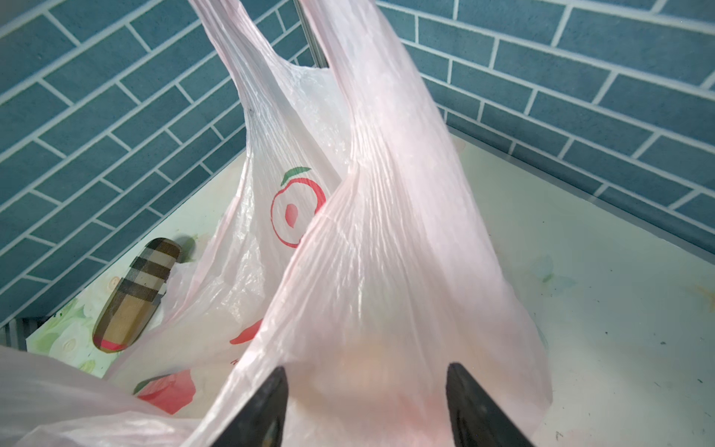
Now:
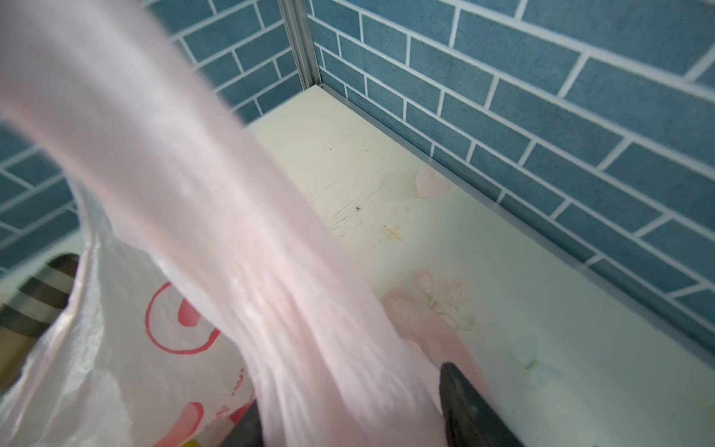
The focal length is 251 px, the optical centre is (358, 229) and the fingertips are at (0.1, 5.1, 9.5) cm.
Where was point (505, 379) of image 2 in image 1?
[526, 291]
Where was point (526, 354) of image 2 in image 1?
[542, 270]
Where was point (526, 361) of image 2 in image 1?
[542, 276]
